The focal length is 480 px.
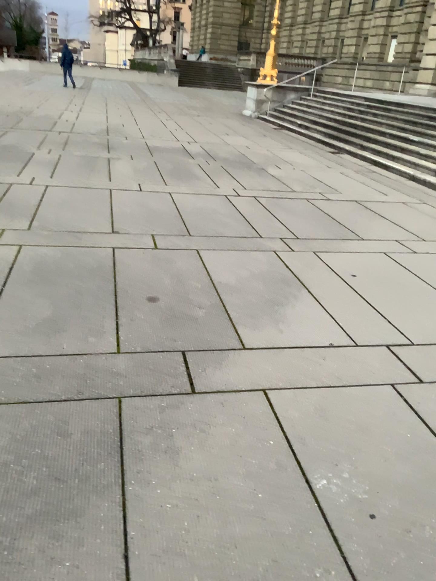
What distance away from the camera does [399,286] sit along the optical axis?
401 cm

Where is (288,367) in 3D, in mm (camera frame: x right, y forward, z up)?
(404, 2729, -474)

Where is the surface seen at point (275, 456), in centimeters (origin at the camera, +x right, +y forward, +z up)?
(25, 207, -74)

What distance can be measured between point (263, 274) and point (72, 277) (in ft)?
4.91

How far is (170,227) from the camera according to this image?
4746 millimetres

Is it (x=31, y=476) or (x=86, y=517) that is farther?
(x=31, y=476)

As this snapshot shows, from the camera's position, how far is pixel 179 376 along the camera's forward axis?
8.35 feet

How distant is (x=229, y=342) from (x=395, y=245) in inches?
110

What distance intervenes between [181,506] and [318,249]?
3.26 m

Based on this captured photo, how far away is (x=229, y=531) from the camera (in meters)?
1.72

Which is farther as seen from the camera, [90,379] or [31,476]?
[90,379]

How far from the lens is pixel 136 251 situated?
13.5ft

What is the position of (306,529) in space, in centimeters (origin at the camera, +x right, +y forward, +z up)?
(33, 176, -89)

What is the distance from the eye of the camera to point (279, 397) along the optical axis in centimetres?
247

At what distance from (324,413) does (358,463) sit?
334 millimetres

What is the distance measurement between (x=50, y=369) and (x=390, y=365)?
1926 millimetres

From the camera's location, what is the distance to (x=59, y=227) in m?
4.45

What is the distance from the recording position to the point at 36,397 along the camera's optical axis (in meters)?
2.27

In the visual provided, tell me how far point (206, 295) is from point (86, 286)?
86 cm

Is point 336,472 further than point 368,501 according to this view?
Yes

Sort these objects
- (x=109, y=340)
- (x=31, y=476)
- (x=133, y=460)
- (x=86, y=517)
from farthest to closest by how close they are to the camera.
(x=109, y=340)
(x=133, y=460)
(x=31, y=476)
(x=86, y=517)

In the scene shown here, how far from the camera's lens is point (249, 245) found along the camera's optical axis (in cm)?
454

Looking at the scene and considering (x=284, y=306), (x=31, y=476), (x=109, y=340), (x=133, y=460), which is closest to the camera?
(x=31, y=476)
